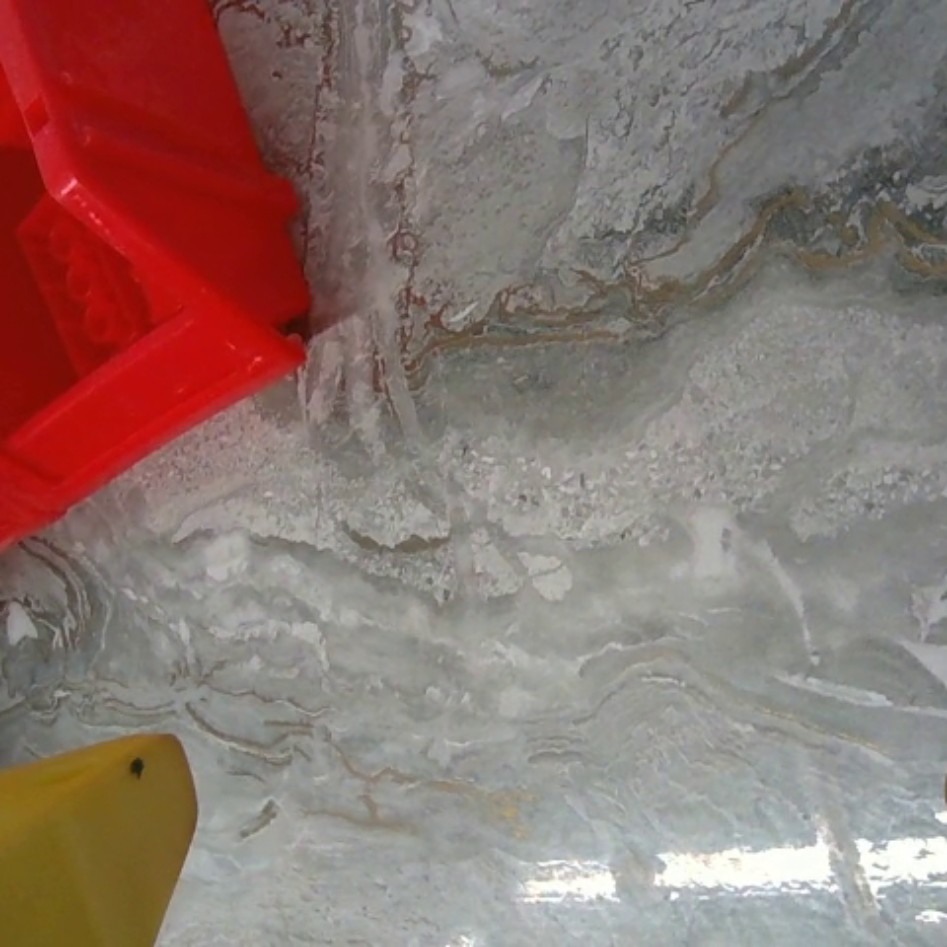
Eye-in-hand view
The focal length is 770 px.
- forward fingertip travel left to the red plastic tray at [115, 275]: 17.4cm
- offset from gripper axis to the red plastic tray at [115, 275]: left by 14.1cm / up by 2.6cm
